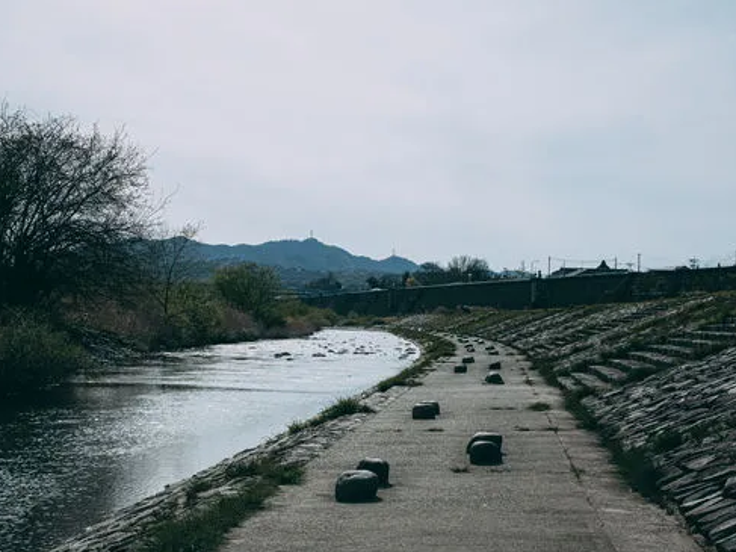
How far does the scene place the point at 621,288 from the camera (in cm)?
6413

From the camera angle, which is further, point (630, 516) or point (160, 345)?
point (160, 345)

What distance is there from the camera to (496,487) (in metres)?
10.3

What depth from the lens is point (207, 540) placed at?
7927 millimetres

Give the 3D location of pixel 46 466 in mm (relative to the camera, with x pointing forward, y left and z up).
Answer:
(15931, 4949, -2928)

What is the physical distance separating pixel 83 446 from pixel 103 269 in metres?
25.6

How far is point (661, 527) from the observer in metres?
8.47

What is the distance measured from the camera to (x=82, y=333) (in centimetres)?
4303

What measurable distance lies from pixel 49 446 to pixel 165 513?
888 centimetres

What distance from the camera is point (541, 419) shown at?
16.5m

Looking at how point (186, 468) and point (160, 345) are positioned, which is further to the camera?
point (160, 345)

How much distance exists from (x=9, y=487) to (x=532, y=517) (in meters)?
8.32

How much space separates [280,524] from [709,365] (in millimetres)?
10091

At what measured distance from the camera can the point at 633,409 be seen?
50.4ft

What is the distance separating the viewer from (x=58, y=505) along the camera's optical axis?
1294cm

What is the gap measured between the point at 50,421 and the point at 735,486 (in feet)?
53.7

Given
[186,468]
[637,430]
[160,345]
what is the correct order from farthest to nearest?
[160,345], [186,468], [637,430]

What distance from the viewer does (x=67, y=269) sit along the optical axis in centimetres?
4231

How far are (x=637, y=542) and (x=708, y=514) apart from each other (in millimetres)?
825

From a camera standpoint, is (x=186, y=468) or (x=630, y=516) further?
(x=186, y=468)

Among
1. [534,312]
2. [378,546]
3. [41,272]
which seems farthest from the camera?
[534,312]

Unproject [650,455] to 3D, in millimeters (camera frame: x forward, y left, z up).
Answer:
(11498, -3121, -1987)

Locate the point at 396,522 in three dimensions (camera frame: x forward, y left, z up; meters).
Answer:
(8.60, -0.24, -2.04)
